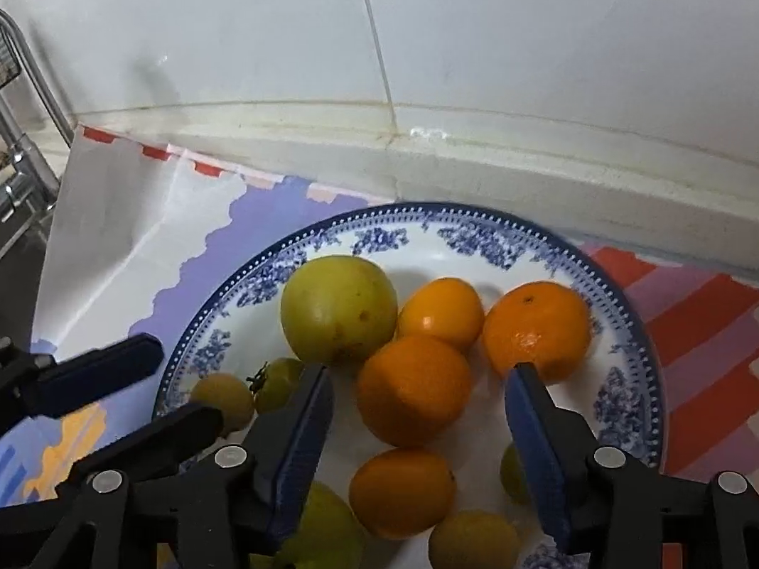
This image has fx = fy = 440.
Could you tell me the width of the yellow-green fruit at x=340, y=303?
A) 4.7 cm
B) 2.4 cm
A

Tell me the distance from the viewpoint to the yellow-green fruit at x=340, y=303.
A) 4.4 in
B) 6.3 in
B

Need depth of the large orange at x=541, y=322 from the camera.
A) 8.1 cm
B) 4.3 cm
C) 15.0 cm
C

